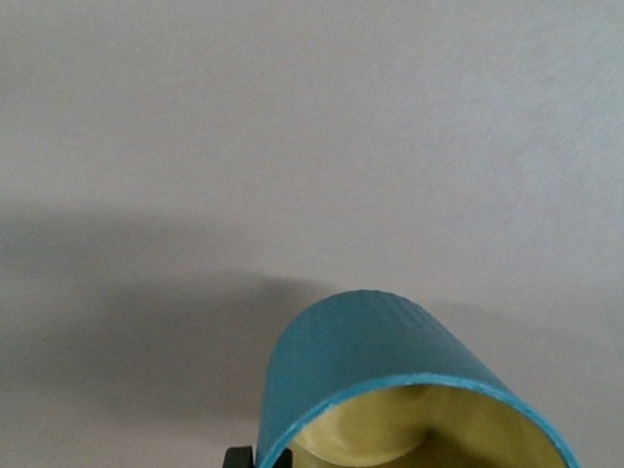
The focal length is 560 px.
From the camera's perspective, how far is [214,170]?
0.29 meters

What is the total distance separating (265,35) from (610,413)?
27.5 cm

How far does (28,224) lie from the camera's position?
11.89 inches

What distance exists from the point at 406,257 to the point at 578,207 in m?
0.09

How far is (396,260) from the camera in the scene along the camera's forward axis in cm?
30.2

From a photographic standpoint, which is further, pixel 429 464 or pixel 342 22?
pixel 342 22

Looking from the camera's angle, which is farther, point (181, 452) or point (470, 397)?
point (181, 452)

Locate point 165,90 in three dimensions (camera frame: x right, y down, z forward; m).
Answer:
(-0.075, -0.073, 0.290)

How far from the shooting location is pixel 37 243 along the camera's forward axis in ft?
0.99

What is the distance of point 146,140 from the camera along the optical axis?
0.29 meters

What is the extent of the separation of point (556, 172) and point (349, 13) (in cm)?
13.2

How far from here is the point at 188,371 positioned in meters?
0.31

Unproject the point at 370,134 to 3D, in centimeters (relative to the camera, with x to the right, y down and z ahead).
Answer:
(2.9, -5.0, 29.1)

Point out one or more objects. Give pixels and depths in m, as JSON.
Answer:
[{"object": "cup", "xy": [416, 428], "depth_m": 0.218}]

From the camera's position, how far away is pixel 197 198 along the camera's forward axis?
0.30m

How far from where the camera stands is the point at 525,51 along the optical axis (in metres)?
0.29

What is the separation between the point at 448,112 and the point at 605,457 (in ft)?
0.69

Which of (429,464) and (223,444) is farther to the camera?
(223,444)
